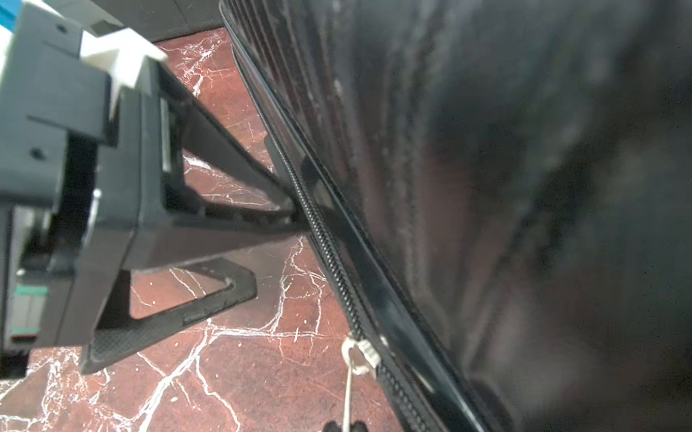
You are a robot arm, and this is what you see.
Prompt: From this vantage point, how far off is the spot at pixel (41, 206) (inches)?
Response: 3 inches

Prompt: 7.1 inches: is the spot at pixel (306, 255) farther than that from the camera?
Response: Yes

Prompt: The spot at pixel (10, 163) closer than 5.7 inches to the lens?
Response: Yes

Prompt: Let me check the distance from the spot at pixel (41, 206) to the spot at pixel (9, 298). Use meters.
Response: 0.03 meters

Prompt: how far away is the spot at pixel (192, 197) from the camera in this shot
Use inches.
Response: 4 inches

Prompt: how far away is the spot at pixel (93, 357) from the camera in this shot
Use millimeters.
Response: 123 millimeters

